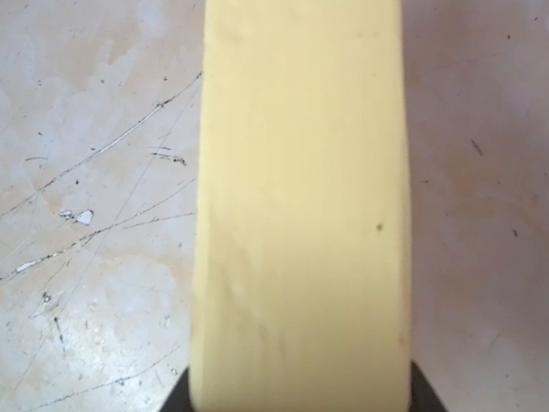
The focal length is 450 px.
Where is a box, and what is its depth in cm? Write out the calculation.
Position in the image: (304, 166)
Edge pixels: (195, 245), (410, 245)
Span in pixels = 410 - 195 = 215 px
True span: about 4.0 cm
Depth = focal length * true span / span in pixels = 450 * 4.0 / 215 = 8.4 cm
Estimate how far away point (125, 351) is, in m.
0.19
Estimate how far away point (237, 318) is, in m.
0.08
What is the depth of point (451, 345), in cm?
17.4
